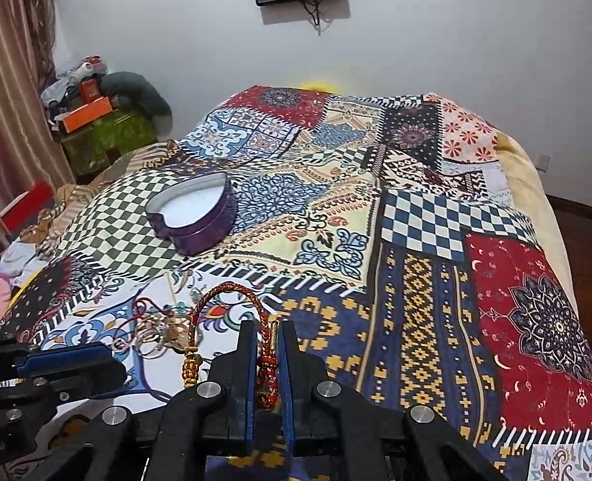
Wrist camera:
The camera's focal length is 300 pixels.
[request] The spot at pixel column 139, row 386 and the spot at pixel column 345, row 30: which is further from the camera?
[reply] I'd go with the spot at pixel column 345, row 30.
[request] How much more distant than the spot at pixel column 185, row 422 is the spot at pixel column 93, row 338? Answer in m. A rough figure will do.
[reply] That's about 0.10m.
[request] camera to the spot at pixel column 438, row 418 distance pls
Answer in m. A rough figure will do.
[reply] It's about 0.06m away.
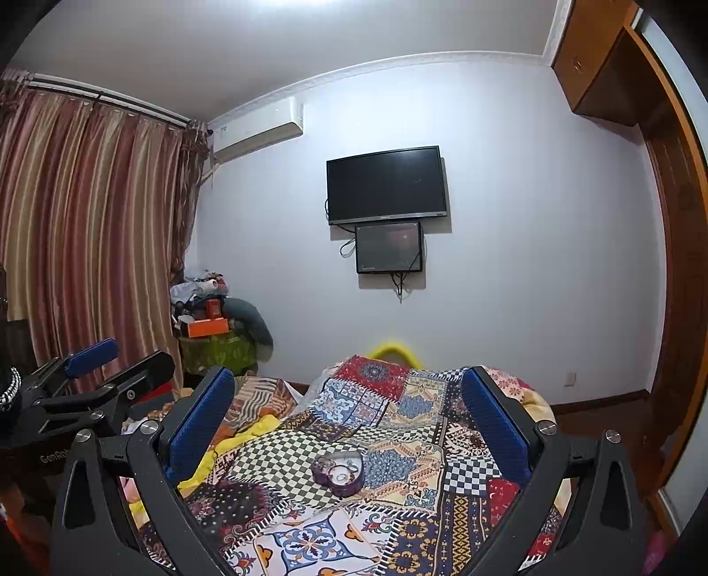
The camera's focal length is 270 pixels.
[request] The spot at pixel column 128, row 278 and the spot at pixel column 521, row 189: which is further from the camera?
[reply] I'd go with the spot at pixel column 128, row 278.
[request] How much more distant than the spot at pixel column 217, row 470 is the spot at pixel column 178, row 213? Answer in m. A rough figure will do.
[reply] That's about 1.47m.
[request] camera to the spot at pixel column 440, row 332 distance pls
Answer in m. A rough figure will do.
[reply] It's about 1.56m away.
